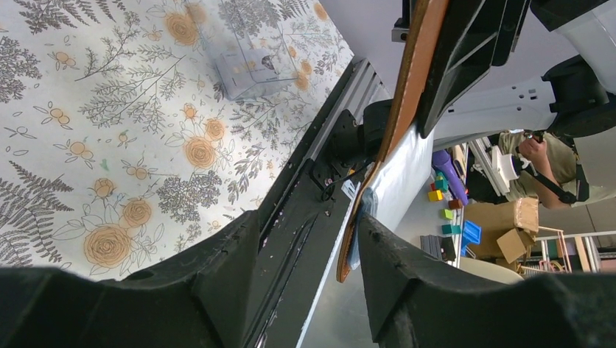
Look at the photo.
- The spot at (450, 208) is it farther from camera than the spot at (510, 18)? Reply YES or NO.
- YES
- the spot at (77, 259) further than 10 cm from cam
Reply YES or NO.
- YES
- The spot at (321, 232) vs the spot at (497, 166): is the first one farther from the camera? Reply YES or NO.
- NO
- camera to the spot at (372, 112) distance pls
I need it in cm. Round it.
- About 51 cm
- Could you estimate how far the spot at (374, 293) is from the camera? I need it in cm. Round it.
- About 11 cm
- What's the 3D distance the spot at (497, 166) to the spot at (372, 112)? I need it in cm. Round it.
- About 108 cm
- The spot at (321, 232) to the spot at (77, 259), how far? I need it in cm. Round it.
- About 33 cm
